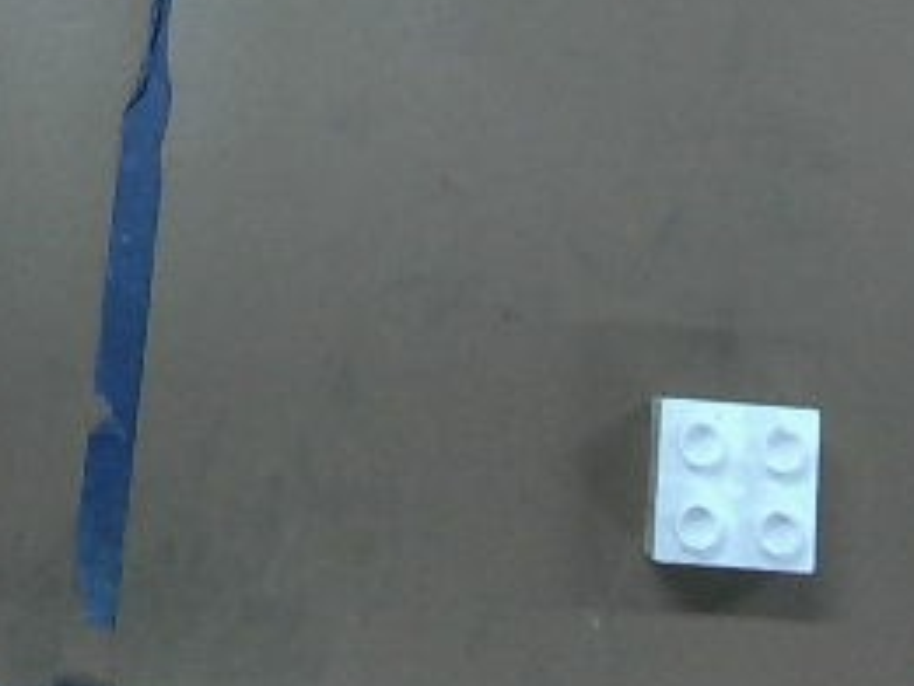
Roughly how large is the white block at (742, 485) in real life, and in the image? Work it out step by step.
Real size ≈ 3.2 cm
Edge pixels: (654, 480), (819, 490)
Apparent size = √((819 - 654)² + (490 - 480)²) = 165 px
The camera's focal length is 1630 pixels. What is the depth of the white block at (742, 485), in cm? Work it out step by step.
Depth = focal length × real size / apparent size = 1630 × 3.2 / 165 = 31.6 cm
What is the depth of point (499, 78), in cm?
35.2
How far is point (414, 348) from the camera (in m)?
0.343
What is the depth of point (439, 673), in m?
0.332
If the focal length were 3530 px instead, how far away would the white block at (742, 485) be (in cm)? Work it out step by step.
Depth = focal length × real size / apparent size = 3530 × 3.2 / 165 = 68.5 cm
